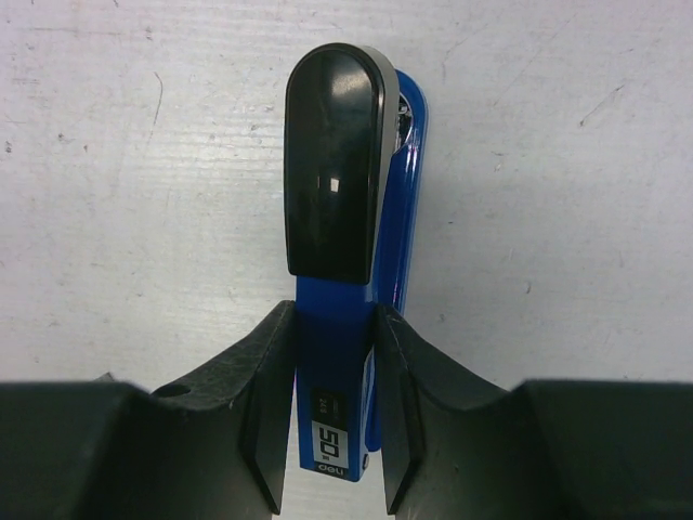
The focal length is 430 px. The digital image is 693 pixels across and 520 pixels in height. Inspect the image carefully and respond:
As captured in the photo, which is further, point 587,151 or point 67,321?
point 67,321

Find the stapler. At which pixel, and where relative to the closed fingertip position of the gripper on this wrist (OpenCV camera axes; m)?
[330,364], offset (-0.001, 0.014, -0.016)

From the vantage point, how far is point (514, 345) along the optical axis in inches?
7.08

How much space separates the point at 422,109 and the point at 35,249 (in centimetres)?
17.4

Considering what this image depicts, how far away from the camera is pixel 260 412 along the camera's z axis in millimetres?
61

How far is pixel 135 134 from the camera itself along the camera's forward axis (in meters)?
0.174

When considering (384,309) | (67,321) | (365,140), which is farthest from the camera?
(67,321)

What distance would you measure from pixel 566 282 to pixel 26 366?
0.241 meters

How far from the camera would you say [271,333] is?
0.110m

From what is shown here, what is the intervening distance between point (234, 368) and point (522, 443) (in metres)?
0.067

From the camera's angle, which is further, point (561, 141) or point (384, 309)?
point (561, 141)

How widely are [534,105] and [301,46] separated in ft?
0.308

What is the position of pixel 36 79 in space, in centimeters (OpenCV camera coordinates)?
(-12.7, -7.3, 17.3)

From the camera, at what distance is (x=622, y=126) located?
0.540 feet

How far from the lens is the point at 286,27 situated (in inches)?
6.51

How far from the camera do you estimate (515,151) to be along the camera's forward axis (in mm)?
168

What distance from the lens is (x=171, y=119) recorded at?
0.567 feet

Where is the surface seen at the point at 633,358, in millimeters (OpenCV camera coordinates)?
(122, 42, 178)
